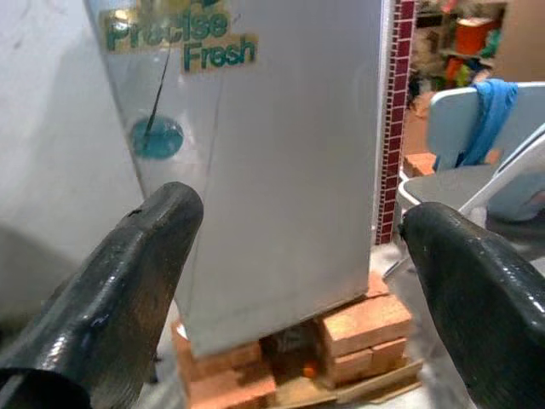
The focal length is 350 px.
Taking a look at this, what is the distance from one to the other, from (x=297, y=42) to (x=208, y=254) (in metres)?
0.39

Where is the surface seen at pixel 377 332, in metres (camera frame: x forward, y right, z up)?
(0.800, 0.248, -0.315)

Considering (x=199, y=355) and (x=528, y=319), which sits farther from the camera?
(x=199, y=355)

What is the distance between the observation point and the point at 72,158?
0.93 meters

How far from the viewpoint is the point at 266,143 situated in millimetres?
572

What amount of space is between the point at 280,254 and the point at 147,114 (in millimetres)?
369

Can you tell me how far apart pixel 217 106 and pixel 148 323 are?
479 mm

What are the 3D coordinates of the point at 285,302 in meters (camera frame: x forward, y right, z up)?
(0.766, 0.029, -0.233)

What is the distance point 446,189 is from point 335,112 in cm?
47.4

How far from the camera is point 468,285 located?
0.236ft

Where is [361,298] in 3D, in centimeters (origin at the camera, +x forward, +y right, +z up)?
(87.4, 22.8, -25.5)

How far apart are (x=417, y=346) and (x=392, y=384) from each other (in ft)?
0.54

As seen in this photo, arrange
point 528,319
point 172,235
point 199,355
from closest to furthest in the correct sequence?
point 528,319
point 172,235
point 199,355

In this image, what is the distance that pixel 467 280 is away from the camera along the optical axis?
0.239 ft

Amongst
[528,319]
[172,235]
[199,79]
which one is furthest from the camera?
[199,79]

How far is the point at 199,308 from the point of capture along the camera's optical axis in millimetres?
682

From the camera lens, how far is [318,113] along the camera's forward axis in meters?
0.59

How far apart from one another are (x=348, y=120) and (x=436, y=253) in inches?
22.21

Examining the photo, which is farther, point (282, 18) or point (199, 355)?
point (199, 355)

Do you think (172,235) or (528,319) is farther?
(172,235)

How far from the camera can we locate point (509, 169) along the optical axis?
1.751 ft

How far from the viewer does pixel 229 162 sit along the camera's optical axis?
22.14 inches

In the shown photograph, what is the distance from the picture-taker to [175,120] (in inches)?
19.77
